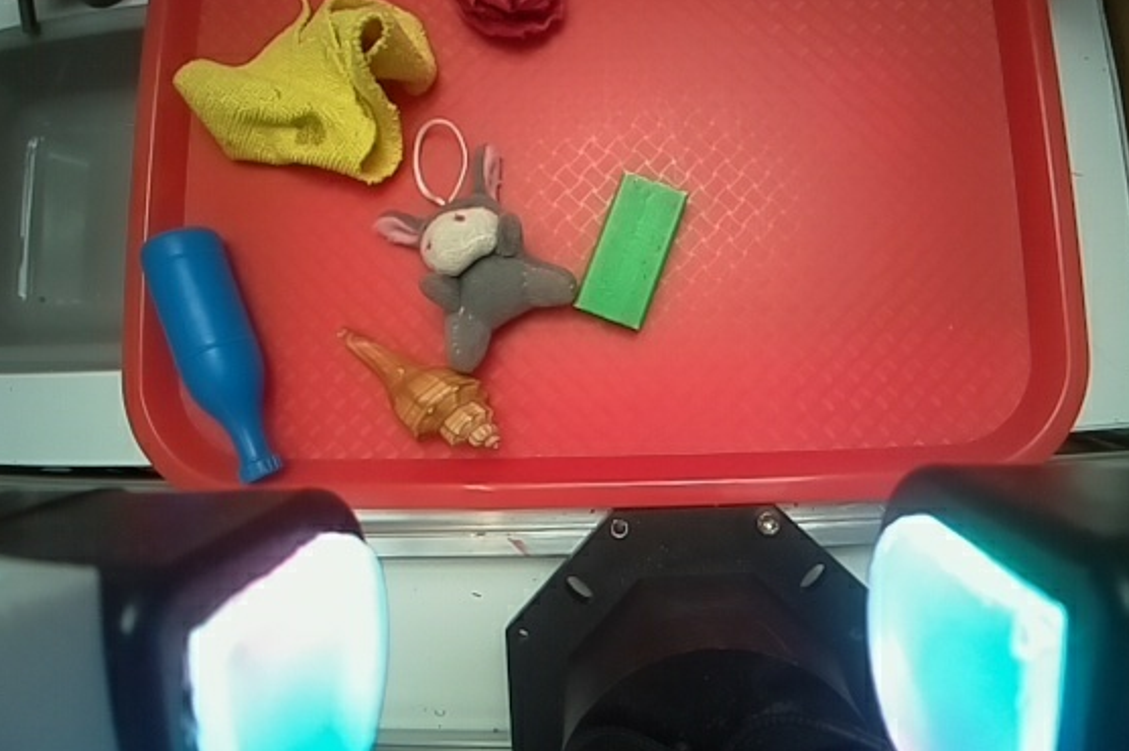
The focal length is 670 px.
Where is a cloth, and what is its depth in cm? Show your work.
Location: (311, 86)
Endpoints: (288, 165), (316, 9)
Span in pixels = √((316 - 288)² + (165 - 9)²) = 158 px
True span ≈ 7.0 cm
Depth = focal length · true span / span in pixels = 670 · 7.0 / 158 = 29.7 cm
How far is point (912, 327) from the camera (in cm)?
28.3
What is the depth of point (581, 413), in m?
0.285
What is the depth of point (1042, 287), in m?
0.276
